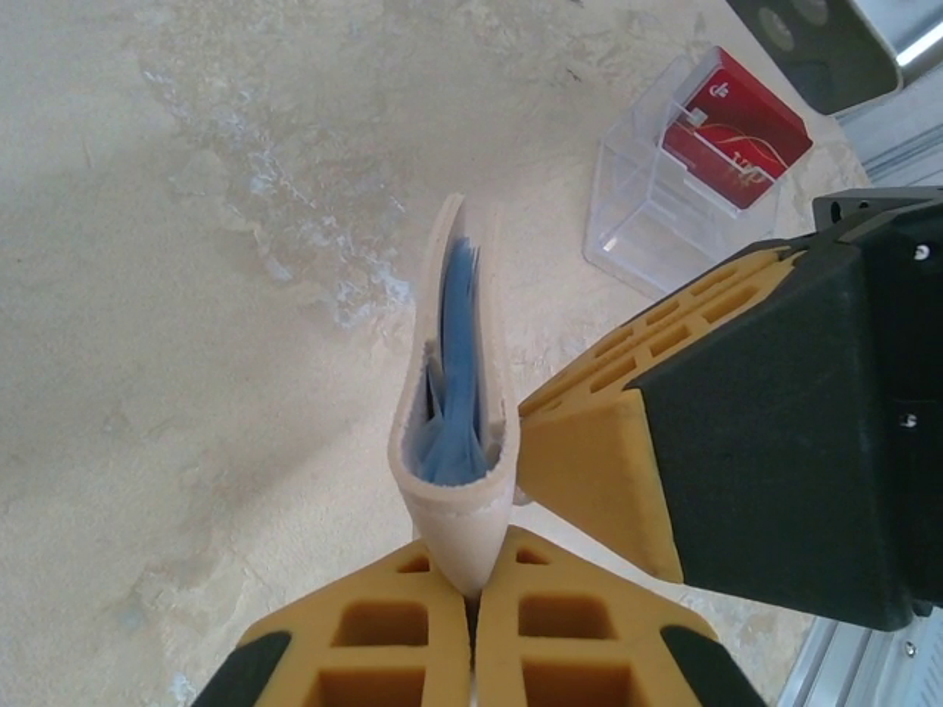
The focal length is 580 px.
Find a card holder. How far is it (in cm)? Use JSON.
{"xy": [494, 370], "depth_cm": 8.0}
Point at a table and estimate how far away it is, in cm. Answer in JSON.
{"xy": [193, 295], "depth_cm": 21.8}
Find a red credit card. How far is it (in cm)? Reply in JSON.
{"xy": [735, 131], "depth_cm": 34.0}
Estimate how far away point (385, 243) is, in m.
0.268
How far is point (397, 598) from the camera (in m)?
0.072
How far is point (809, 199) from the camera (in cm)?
50.9
